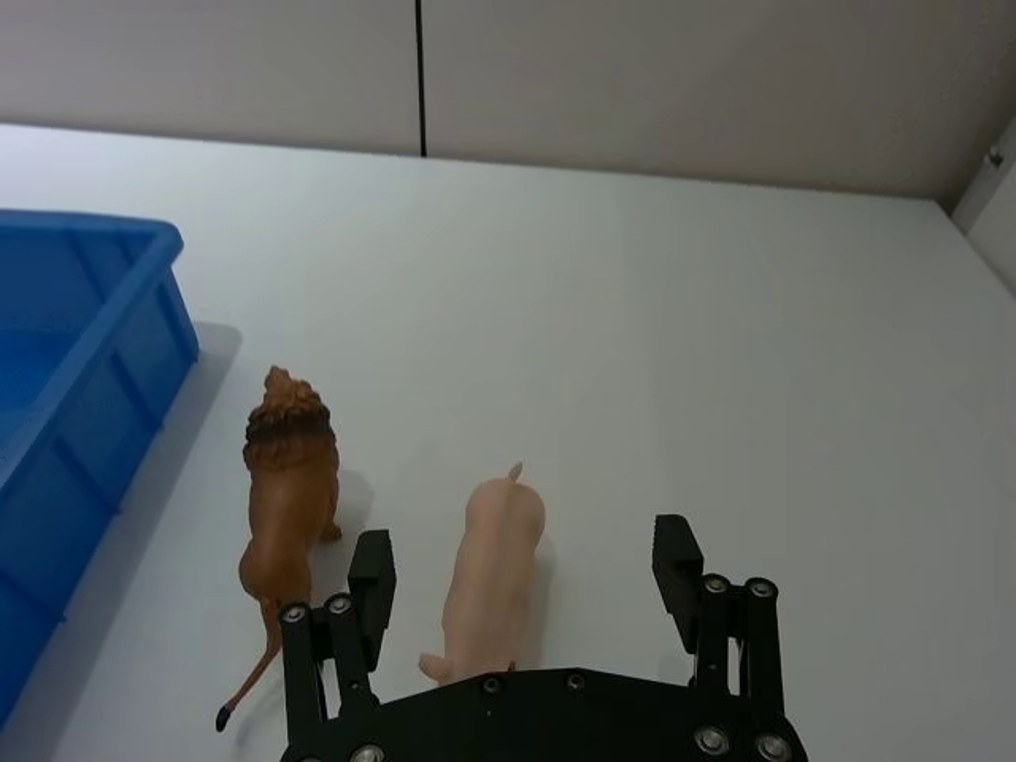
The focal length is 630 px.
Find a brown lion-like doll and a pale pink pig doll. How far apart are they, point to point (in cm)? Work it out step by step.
Brown lion-like doll: at (291, 453), depth ~ 22.5 cm
Pale pink pig doll: at (484, 619), depth ~ 20.7 cm
Gap in the image plane ~ 8.8 cm
Depth gap = 22.5 - 20.7 = 1.8 cm
Total distance = sqrt(gap in the image plane**2 + depth gap**2) = sqrt(8.8**2 + 1.8**2) = 9.0 cm
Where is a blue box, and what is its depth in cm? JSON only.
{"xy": [97, 332], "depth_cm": 24.7}
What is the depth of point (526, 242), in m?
0.432
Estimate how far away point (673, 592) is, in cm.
15.6
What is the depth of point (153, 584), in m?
0.251
